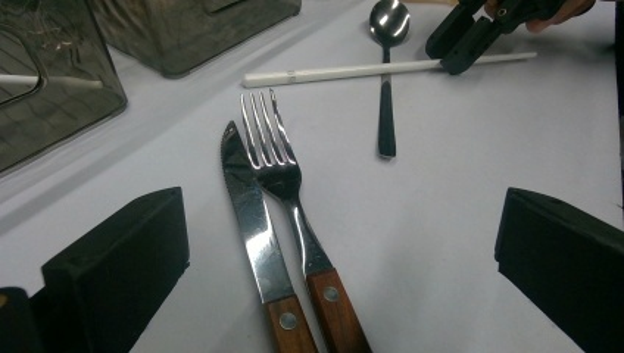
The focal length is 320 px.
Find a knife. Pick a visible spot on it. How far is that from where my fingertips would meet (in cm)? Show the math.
Where the fingertips would meet: at (339, 197), depth ≈ 11.4 cm
Knife: at (293, 339), depth ≈ 11.0 cm
Forward = object depth − fingertip depth = 11.0 − 11.4 = -0.4 cm
Right of the fingertips ≈ -1.6 cm
Down from the fingertips ≈ 4.8 cm
Straight-line distance = √(forward² + right² + down²) = √((-0.4)² + (-1.6)² + 4.8²) = 5.1 cm
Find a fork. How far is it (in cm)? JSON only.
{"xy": [274, 163], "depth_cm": 17.1}
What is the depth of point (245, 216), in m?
0.146
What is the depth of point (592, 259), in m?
0.060
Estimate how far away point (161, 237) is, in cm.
7.1
